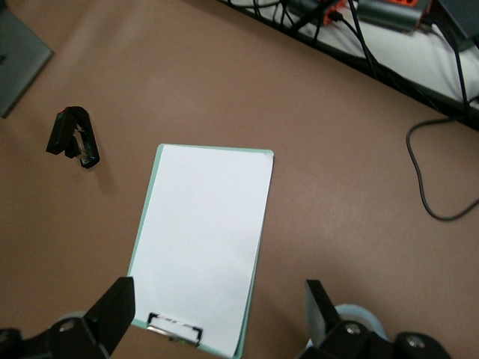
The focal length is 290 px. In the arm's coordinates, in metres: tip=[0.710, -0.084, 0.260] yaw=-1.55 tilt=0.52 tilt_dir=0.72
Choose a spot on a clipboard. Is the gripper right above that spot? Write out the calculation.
Clipboard: at (191, 269)
Going straight down, the gripper lands at: (297, 270)
Offset right in the image ~ -0.163 m
Offset up in the image ~ 0.000 m
Image right, in the arm's axes = (cos(yaw), sin(yaw)) = (cos(-1.55), sin(-1.55)) = (0.021, -1.000)
Image up, in the arm's axes = (-sin(yaw), cos(yaw)) = (1.000, 0.021)
Move = offset right * image right + offset up * image up = -0.163 * (0.021, -1.000) + 0.000 * (1.000, 0.021) = (-0.003, 0.163) m
New position = tip + move = (0.710, -0.084) + (-0.003, 0.163) = (0.707, 0.079) m
Length of the move = sqrt((-0.003)**2 + 0.163**2) = 0.163 m
Lined up (within 0.02 m)? 0.163 >= 0.02, so no
